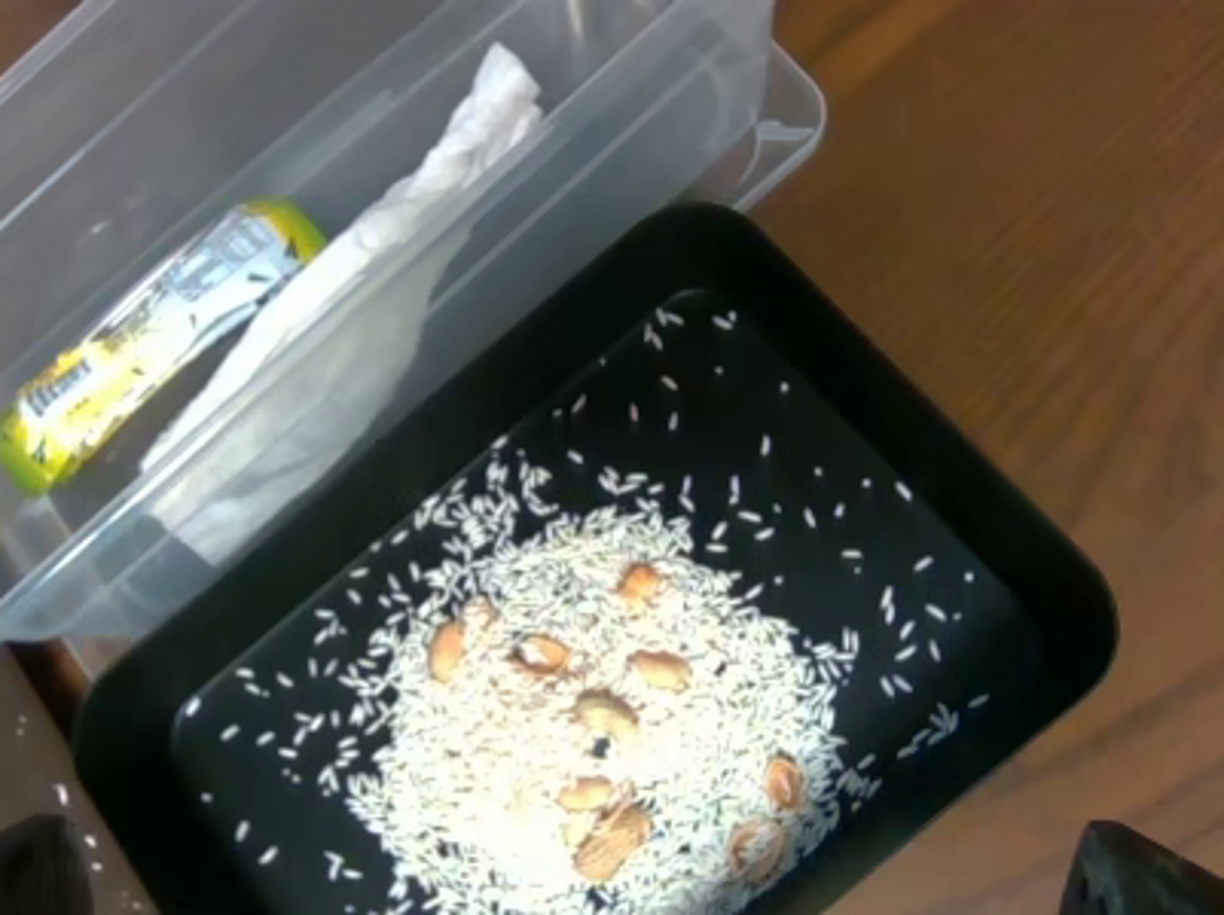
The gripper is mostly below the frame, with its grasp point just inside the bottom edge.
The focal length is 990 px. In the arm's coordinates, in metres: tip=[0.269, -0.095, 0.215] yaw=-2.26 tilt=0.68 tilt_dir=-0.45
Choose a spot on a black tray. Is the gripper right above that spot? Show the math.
Black tray: pixel (688, 330)
Going straight down, the gripper lands at: (698, 815)
Offset right in the picture ≈ 0.001 m
Offset up in the picture ≈ 0.159 m
Picture right, in the arm's axes = (cos(yaw), sin(yaw)) = (cos(-2.26), sin(-2.26)) = (-0.636, -0.772)
Picture up, in the arm's axes = (-sin(yaw), cos(yaw)) = (0.772, -0.636)
Move = offset right × picture right + offset up × picture up = 0.001 × (-0.636, -0.772) + 0.159 × (0.772, -0.636) = (0.122, -0.102) m
Target = tip + move = (0.269, -0.095) + (0.122, -0.102) = (0.391, -0.197) m
Distance to move = √(0.122² + (-0.102)²) = 0.159 m
Lined up (within 0.02 m)? 0.159 ≥ 0.02, so no
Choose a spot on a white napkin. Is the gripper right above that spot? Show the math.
White napkin: pixel (288, 437)
Going straight down, the gripper lands at: (698, 815)
Offset right in the picture ≈ -0.118 m
Offset up in the picture ≈ 0.112 m
Picture right, in the arm's axes = (cos(yaw), sin(yaw)) = (cos(-2.26), sin(-2.26)) = (-0.636, -0.772)
Picture up, in the arm's axes = (-sin(yaw), cos(yaw)) = (0.772, -0.636)
Move = offset right × picture right + offset up × picture up = -0.118 × (-0.636, -0.772) + 0.112 × (0.772, -0.636) = (0.162, 0.020) m
Target = tip + move = (0.269, -0.095) + (0.162, 0.020) = (0.431, -0.075) m
Distance to move = √(0.162² + 0.020²) = 0.163 m
Lined up (within 0.02 m)? 0.163 ≥ 0.02, so no
